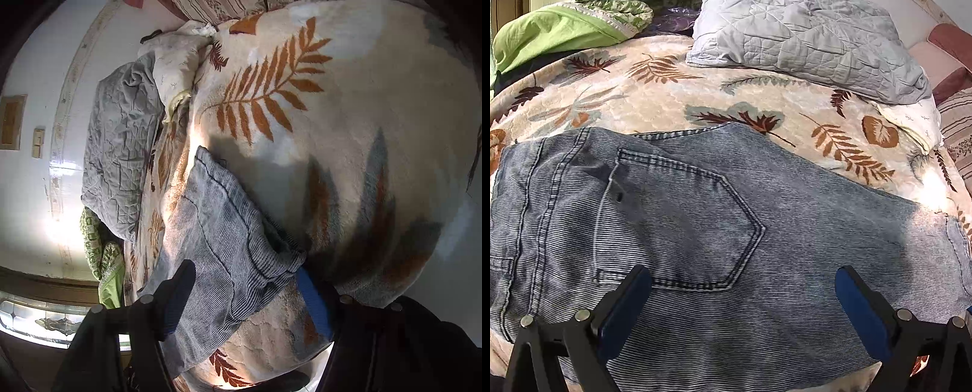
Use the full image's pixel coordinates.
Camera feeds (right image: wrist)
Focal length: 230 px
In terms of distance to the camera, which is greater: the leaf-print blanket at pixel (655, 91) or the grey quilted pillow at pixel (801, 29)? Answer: the grey quilted pillow
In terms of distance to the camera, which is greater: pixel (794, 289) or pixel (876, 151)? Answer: pixel (876, 151)
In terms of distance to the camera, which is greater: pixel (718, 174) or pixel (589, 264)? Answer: pixel (718, 174)
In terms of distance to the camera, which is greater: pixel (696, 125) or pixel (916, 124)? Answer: pixel (916, 124)
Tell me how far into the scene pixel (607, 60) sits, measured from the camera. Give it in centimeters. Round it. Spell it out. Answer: thirty-eight centimetres
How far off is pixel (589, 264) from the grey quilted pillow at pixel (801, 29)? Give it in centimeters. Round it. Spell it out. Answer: fifty-two centimetres
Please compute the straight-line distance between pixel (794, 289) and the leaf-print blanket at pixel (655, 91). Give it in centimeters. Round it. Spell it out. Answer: thirty-three centimetres
